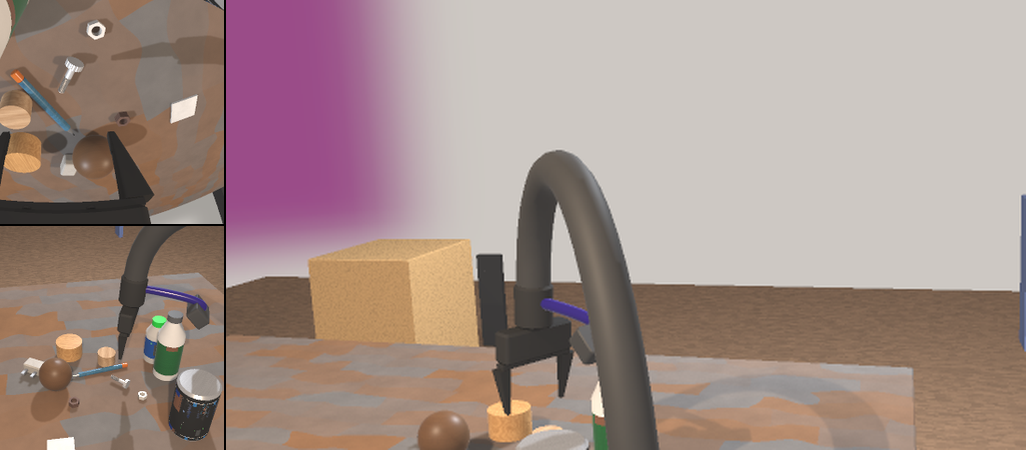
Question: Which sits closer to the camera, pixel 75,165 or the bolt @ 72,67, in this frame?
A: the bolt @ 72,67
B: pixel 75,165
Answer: A

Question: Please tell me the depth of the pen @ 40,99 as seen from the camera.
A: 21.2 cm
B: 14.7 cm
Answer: A

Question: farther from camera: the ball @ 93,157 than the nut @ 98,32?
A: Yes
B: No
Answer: A

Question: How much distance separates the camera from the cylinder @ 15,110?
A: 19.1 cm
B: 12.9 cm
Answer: A

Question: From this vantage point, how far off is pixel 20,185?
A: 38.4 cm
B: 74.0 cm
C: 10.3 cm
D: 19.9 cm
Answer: A

